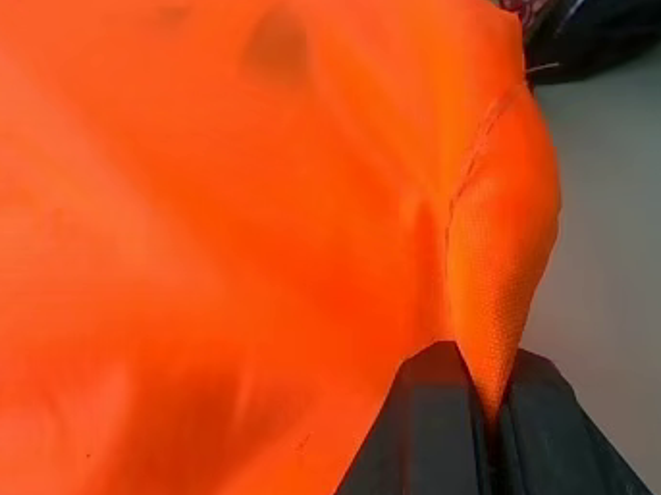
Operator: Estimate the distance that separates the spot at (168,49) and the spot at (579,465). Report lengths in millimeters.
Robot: 135mm.
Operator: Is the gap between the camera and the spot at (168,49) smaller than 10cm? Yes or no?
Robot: No.
